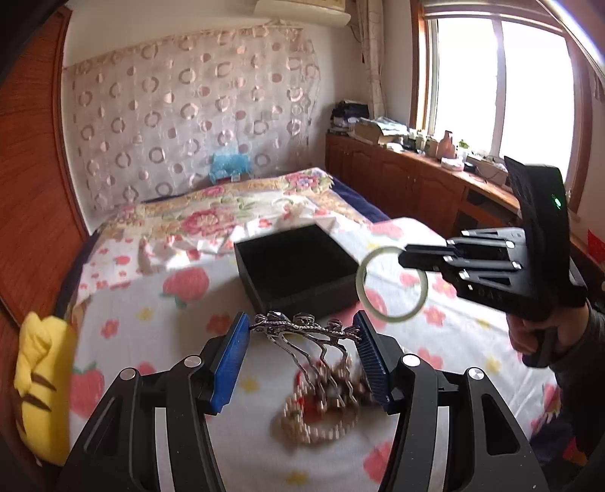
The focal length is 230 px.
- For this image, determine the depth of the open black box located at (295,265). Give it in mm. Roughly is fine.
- 346 millimetres
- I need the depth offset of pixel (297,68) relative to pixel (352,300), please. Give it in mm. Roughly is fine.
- 1301 millimetres
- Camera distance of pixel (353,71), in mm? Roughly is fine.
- 1765 millimetres
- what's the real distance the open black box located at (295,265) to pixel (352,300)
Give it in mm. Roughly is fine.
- 107 millimetres
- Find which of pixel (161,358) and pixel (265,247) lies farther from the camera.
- pixel (265,247)
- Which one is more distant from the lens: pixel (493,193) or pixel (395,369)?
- pixel (493,193)
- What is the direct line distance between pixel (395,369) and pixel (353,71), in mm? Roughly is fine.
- 2620 millimetres
